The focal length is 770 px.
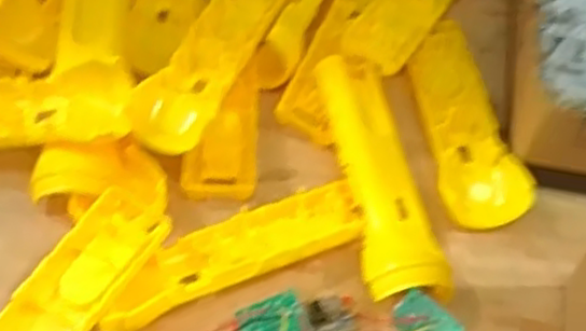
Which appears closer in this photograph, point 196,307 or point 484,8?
point 196,307

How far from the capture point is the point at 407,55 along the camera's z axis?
50.6 centimetres

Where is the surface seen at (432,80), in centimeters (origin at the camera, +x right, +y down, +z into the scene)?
(9.2, -5.6, 51.2)

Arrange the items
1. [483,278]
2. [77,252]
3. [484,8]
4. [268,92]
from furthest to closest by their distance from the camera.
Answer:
[484,8] → [268,92] → [483,278] → [77,252]

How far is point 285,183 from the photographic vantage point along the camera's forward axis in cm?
47.6

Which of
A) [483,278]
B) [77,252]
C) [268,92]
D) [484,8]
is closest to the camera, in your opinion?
[77,252]

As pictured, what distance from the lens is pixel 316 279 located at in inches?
17.13

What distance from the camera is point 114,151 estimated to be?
1.482ft

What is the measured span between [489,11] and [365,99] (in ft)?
0.60

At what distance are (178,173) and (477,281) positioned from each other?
0.604ft

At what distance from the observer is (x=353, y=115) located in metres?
0.46

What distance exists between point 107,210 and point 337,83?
0.519 feet

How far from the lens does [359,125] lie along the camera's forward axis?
1.499 feet

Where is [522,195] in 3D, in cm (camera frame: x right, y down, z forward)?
(13.4, 1.8, 45.1)

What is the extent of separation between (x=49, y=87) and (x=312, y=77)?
0.531 ft

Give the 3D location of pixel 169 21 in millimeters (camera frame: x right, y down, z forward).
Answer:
(-86, -101, 545)

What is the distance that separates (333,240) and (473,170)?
106mm

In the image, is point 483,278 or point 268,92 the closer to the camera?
point 483,278

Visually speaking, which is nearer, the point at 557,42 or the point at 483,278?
the point at 483,278

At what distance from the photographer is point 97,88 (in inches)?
17.60

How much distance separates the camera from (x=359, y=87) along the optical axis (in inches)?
18.67

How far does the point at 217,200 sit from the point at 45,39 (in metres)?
0.17

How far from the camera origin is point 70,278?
0.40 meters
